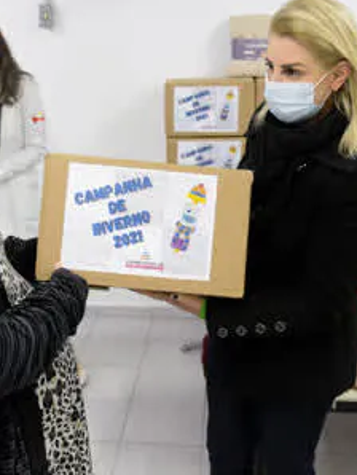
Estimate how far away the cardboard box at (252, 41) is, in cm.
294.3
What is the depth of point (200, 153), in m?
2.906
